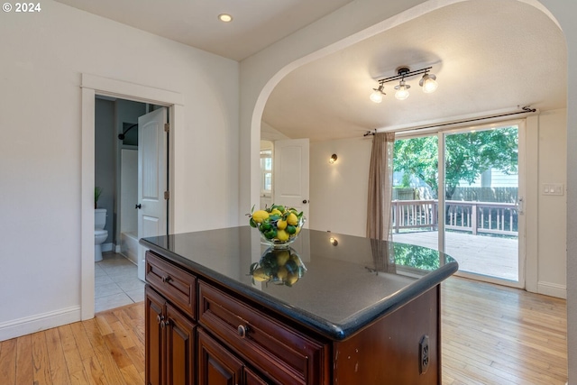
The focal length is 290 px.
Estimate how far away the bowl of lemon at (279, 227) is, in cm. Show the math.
Edge pixels: (249, 223), (304, 223)
Actual size ≈ 23.8 cm
Apparent size = 304 − 249 = 55 px
Depth = focal length × actual size ÷ apparent size = 290 × 23.8 ÷ 55 = 125.5 cm
